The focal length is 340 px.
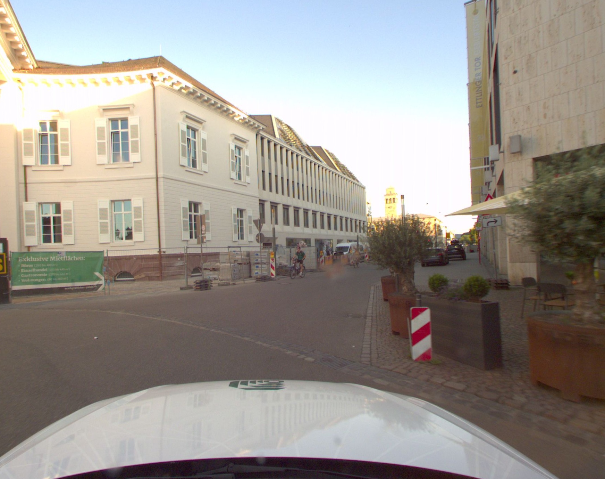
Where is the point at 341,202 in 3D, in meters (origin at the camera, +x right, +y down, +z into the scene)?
(5.39, -5.62, 53.39)

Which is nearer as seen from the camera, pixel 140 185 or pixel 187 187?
pixel 140 185

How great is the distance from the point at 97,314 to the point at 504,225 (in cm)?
905

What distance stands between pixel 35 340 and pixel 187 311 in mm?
3853

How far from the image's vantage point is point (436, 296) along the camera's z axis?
17.3ft

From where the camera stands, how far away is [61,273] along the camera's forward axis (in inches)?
496

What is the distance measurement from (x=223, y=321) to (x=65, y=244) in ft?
58.4

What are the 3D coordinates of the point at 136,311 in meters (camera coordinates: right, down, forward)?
(-4.64, 1.96, 8.69)

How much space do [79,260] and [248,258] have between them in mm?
9956

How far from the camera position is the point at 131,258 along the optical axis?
20.1 metres

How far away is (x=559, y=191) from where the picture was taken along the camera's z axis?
4.01m

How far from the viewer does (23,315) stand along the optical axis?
828 cm

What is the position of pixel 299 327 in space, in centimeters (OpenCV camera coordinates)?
(-13, 187, 725)

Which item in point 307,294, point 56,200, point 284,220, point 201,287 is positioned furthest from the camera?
point 284,220

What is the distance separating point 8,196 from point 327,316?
20917 millimetres

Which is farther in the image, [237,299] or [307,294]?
[307,294]

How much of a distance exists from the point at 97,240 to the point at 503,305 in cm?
2110

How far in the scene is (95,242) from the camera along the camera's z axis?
1960cm

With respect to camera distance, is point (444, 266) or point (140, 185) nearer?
point (140, 185)

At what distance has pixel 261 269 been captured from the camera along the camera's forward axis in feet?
69.2

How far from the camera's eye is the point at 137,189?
2029 cm

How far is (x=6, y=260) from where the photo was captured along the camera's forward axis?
11.2 meters

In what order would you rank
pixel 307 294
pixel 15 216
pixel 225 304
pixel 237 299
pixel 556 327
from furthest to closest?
pixel 15 216 → pixel 307 294 → pixel 237 299 → pixel 225 304 → pixel 556 327
